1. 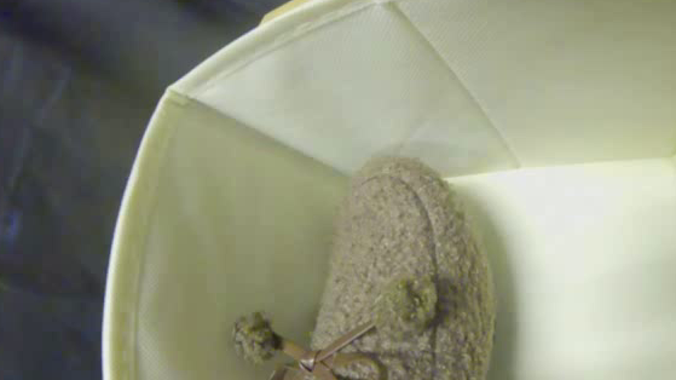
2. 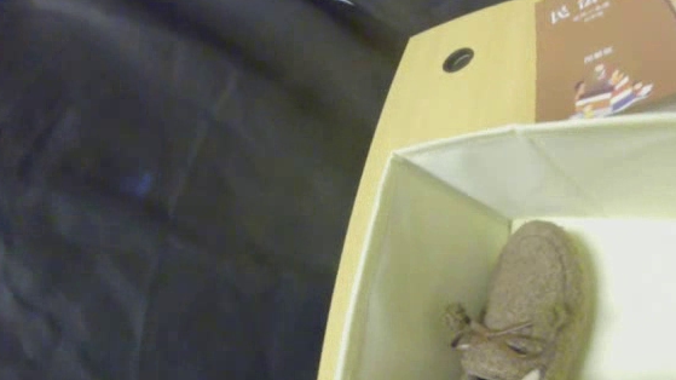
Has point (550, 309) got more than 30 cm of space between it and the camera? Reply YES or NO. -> NO
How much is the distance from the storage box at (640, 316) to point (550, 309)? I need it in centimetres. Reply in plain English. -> Around 6.9 cm, point to point.
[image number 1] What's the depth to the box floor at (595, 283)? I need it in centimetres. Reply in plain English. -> I'd say 14.9 cm.
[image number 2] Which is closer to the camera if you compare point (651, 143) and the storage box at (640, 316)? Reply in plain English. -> It looks like point (651, 143) is nearer.
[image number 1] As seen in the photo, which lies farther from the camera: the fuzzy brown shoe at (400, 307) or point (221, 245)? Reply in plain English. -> It would be point (221, 245).
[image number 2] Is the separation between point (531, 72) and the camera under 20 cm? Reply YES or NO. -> NO
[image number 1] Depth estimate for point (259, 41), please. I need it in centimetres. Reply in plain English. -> 12.0 cm.
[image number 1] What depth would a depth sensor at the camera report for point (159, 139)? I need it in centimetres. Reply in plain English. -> Its depth is about 13.8 cm.
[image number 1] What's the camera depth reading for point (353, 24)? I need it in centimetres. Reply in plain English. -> Estimated at 11.0 cm.
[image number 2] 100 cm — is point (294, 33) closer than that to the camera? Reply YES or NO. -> YES
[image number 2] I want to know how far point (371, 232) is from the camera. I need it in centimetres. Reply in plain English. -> Looks like 23.9 cm.
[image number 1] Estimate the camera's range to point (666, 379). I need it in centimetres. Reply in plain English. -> Looks like 10.8 cm.
